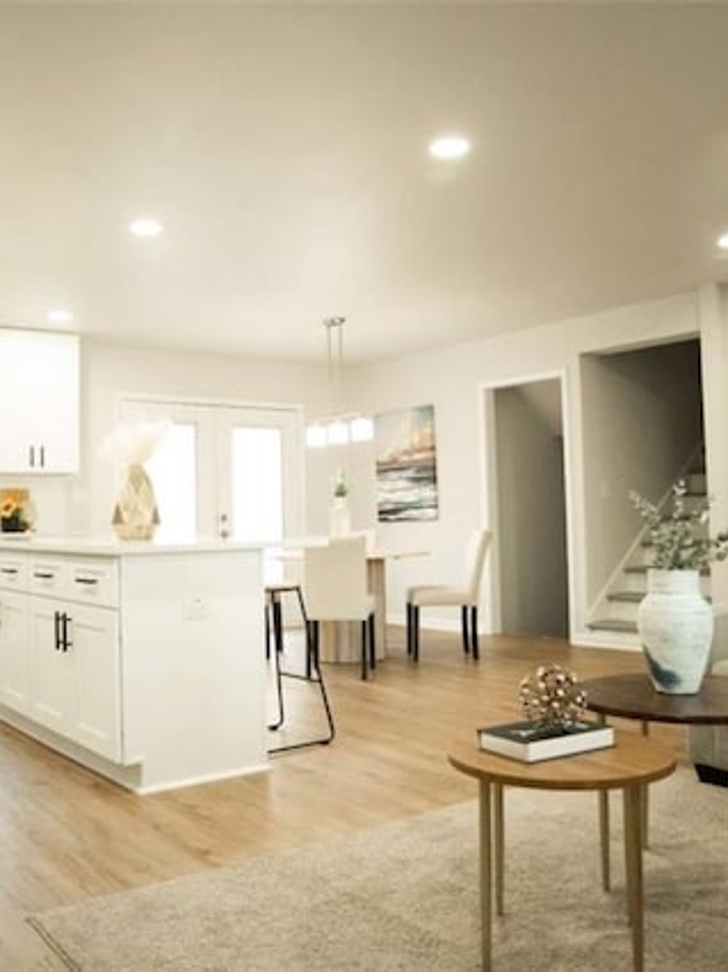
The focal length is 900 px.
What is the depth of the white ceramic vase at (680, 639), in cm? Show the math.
Endpoints: (675, 570), (675, 695)
Actual span ≈ 34.3 cm
Span in pixels = 695 - 570 = 125 px
Distance from the camera = focal length × actual span / span in pixels = 900 × 34.3 / 125 = 247.0 cm
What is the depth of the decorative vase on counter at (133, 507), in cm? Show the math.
Endpoints: (135, 463), (135, 541)
Actual span ≈ 33.6 cm
Span in pixels = 541 - 463 = 78 px
Distance from the camera = focal length × actual span / span in pixels = 900 × 33.6 / 78 = 387.7 cm
